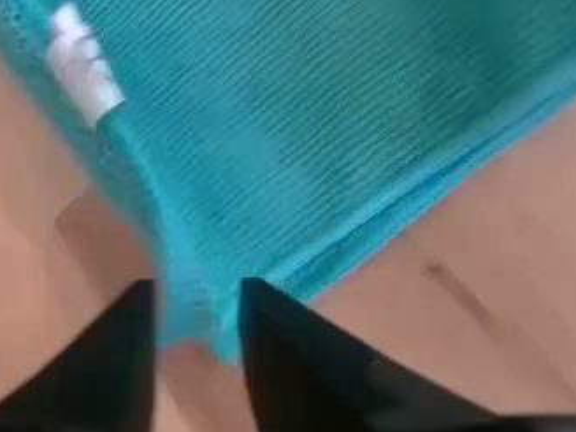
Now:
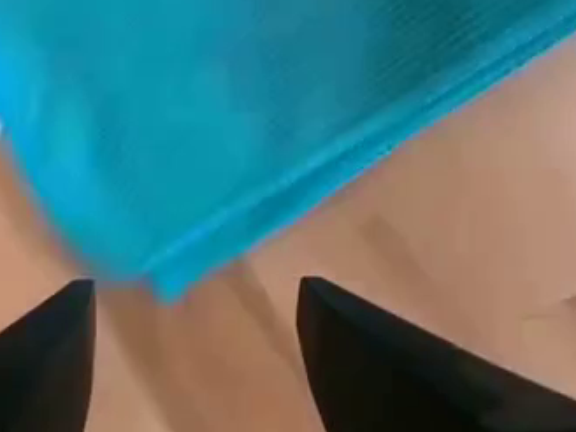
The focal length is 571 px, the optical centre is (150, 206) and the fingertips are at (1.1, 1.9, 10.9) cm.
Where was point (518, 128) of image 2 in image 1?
[574, 164]
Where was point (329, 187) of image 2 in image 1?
[383, 236]
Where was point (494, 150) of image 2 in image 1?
[551, 188]
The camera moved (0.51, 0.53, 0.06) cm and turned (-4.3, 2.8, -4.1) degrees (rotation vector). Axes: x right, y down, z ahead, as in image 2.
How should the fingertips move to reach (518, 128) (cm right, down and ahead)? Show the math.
In image 1: (574, 164)
Lens distortion: small
With the camera's turn undone = (574, 164) rotated by (4.3, -2.8, 4.1) degrees = (538, 152)
Disparity in y = 152 − 128 = 24 px
Pixels from centre = 152 − 206 = -54 px
Depth = (focal length × move down − pixels from centre × move ahead) ÷ disparity = (571 × 0.53 − (-54) × 0.06) ÷ 24 = (302.63 − (-3.24)) ÷ 24 = 305.87 ÷ 24 = 12.7 cm
Right of the camera ≈ 8.3 cm
Down from the camera ≈ -1.8 cm
From the fingertips = (right, down, depth) − fingertips = (8.3, -1.8, 12.7) − (1.1, 1.9, 10.9) = (7.2, -3.7, 1.8) cm
Would closing now pinch that exact spot? no
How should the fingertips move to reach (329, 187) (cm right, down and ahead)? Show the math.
In image 1: (383, 236)
Lens distortion: small
With the camera's turn undone = (383, 236) rotated by (4.3, -2.8, 4.1) degrees = (349, 208)
Disparity in y = 208 − 187 = 21 px
Pixels from centre = 208 − 206 = 2 px
Depth = (focal length × move down − pixels from centre × move ahead) ÷ disparity = (571 × 0.53 − 2 × 0.06) ÷ 21 = (302.63 − 0.12) ÷ 21 = 302.51 ÷ 21 = 14.4 cm
Right of the camera = (x − centre x) × depth ÷ focal length = (329 − 150) × 14.4 ÷ 571 = 4.5 cm
Down from the camera = (y − centre y) × depth ÷ focal length = (187 − 206) × 14.4 ÷ 571 = -0.5 cm
From the fingertips = (right, down, depth) − fingertips = (4.5, -0.5, 14.4) − (1.1, 1.9, 10.9) = (3.4, -2.4, 3.5) cm
Would closing now pinch that exact spot? no
